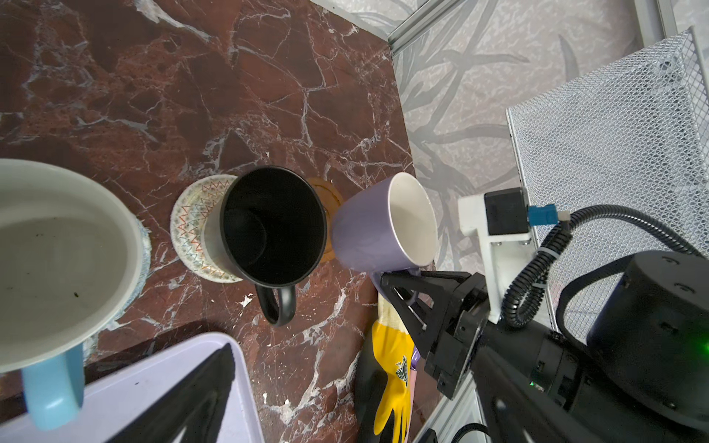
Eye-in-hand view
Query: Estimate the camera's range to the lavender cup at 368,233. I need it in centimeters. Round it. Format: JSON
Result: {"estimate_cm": 23}
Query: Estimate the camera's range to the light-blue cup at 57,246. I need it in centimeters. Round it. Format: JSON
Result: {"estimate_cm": 18}
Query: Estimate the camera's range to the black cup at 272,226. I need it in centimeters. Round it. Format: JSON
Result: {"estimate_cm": 27}
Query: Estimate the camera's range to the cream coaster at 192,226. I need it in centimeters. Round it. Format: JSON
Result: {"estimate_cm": 24}
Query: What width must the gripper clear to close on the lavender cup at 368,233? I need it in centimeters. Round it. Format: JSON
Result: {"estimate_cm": 8}
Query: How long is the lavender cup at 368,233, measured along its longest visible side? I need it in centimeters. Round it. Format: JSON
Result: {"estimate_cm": 12}
